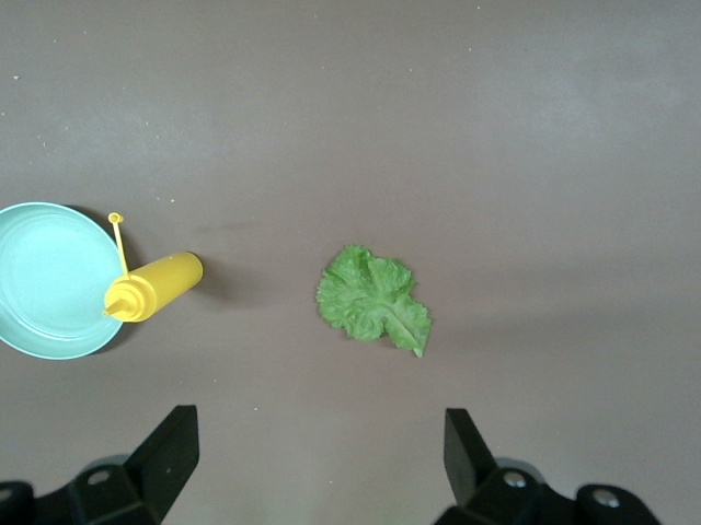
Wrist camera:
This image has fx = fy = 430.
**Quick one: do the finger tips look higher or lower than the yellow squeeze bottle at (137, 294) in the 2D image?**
lower

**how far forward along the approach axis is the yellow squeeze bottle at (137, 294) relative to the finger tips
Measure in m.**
0.231 m

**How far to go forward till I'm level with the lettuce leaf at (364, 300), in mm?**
369 mm

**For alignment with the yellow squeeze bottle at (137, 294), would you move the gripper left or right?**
left

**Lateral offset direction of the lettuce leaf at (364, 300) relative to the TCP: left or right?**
right

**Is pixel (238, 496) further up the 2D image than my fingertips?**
no

